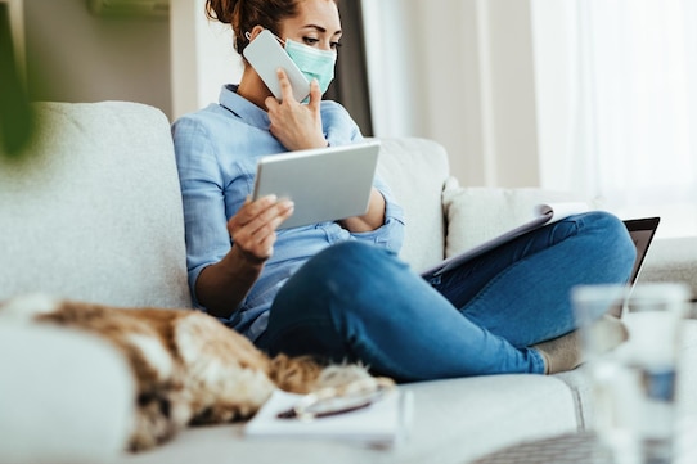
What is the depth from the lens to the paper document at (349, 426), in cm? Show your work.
Edge pixels: (246, 424), (410, 423)
Real size across the line of sight ≈ 17.6 cm
Size in pixels = √((410 − 246)² + (424 − 423)²) = 164 px
Focal length ≈ 930 px
Depth = focal length × real size / size in pixels = 930 × 17.6 / 164 = 99.8 cm
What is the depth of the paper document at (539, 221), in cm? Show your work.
Edge pixels: (421, 274), (587, 203)
Real size across the line of sight ≈ 32.2 cm
Size in pixels = √((587 − 421)² + (274 − 203)²) = 181 px
Depth = focal length × real size / size in pixels = 930 × 32.2 / 181 = 165.4 cm
